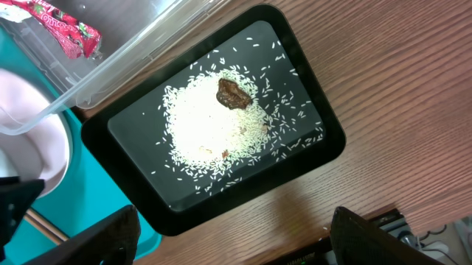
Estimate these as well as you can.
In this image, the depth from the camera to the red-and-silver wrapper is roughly twenty-four centimetres.
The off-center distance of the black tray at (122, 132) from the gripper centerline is fifteen centimetres left.
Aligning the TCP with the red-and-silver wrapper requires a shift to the left.
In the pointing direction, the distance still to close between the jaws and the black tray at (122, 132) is twenty-two centimetres.
